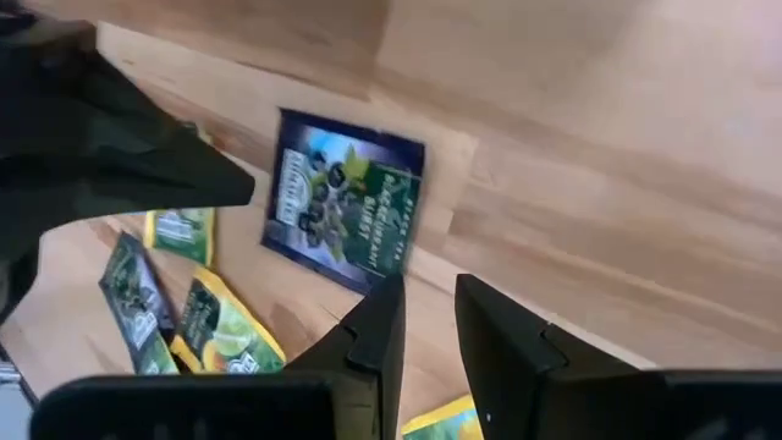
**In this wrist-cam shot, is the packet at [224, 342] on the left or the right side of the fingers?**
left

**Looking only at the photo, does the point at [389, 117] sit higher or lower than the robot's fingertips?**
higher

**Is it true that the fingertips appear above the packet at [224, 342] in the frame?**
yes

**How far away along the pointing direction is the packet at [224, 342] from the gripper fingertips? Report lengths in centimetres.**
8 cm

